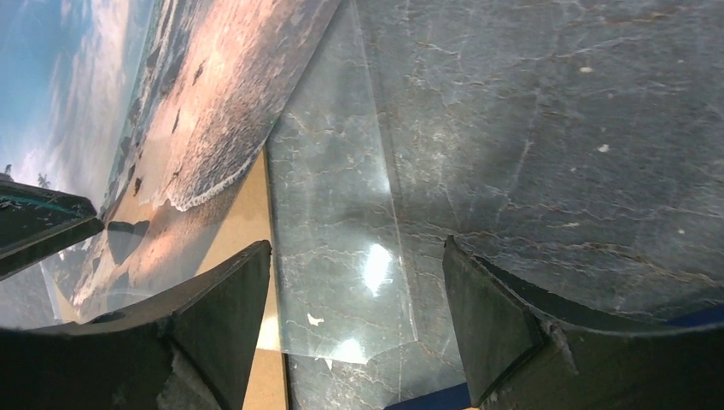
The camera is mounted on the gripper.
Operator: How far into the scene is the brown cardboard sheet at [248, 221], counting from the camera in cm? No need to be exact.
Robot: 21 centimetres
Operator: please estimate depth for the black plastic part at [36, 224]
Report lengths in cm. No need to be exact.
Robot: 20 centimetres
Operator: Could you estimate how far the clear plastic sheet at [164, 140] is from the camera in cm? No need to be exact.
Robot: 23 centimetres
